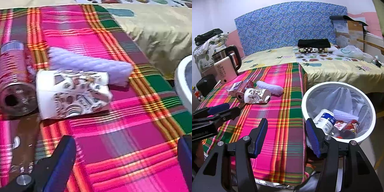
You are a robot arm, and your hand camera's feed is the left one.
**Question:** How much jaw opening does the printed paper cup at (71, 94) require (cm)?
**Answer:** 4.9

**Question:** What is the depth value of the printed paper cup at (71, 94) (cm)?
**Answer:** 21.3

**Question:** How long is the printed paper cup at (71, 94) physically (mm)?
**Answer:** 79

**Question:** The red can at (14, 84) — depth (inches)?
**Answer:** 7.2

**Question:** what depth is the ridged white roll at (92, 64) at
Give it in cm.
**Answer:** 25.5

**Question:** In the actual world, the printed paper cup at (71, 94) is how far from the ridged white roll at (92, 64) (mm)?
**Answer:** 57

